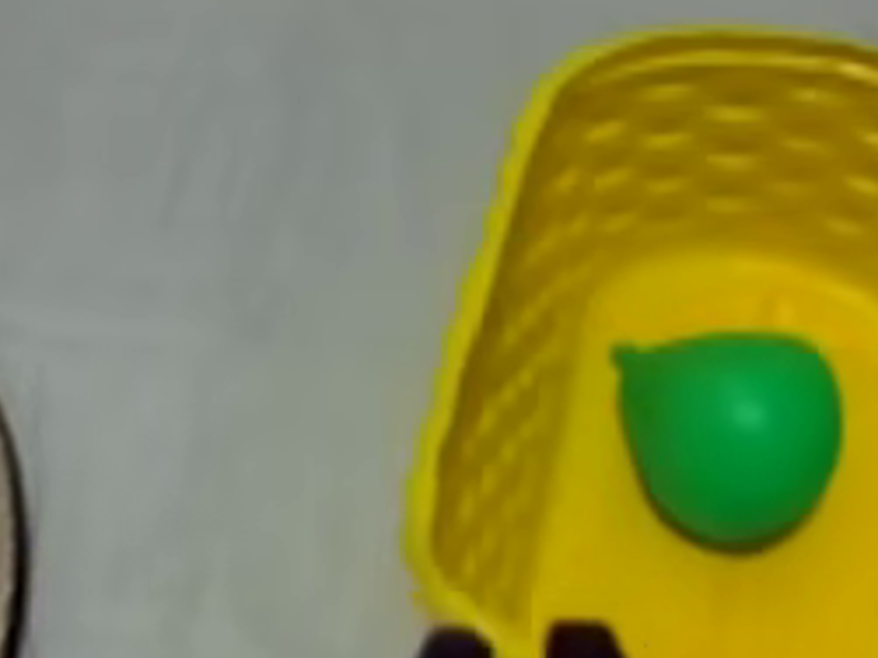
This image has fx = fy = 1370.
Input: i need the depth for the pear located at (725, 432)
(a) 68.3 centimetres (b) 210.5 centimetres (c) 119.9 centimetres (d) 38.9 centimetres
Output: (d) 38.9 centimetres
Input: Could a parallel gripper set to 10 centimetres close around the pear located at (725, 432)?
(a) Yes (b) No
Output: (a) Yes
